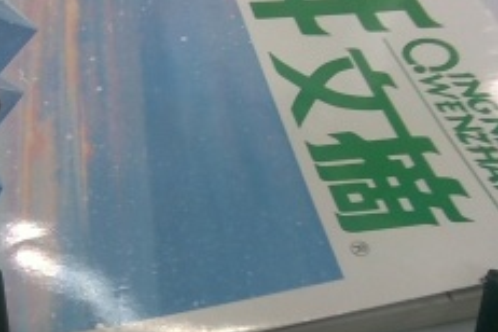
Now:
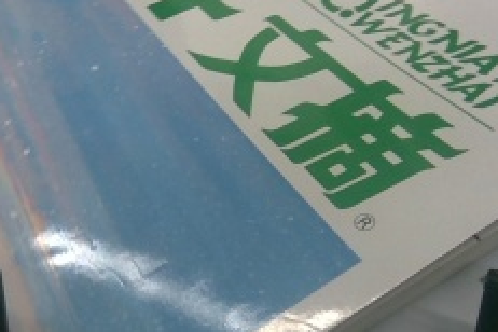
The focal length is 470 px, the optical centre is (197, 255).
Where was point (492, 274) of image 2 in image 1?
on the gripper
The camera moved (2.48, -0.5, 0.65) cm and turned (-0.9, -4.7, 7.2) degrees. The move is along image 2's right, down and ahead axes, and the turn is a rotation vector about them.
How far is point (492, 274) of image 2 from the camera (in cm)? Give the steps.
Same point in image 1: it moves with the camera, so can't triangulate
Estimated depth ≈ 7.7 cm
